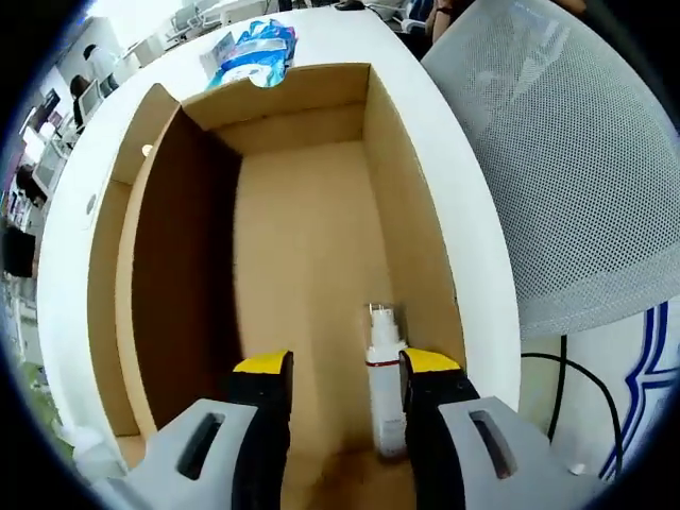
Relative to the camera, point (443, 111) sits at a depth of two hundred thirty-one millimetres.
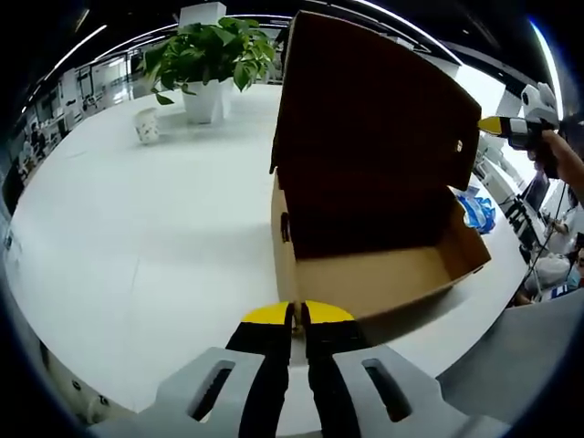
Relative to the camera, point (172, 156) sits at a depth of three hundred thirty millimetres.
